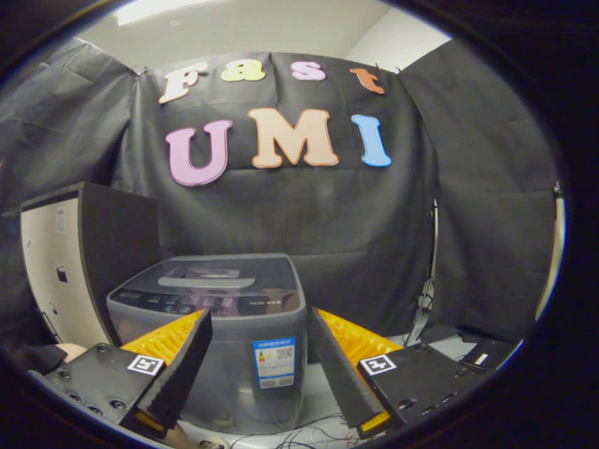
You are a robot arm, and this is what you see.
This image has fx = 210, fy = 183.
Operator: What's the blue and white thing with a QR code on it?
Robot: a label sticker
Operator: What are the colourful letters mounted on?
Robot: black fabric backdrop
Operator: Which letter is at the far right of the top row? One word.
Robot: T
Operator: Could you estimate how far the spot at pixel 361,304 is from the camera?
Robot: roughly 827 mm
Operator: Estimate depth: the washing machine at 218,331.
Robot: roughly 237 mm
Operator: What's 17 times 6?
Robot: 102
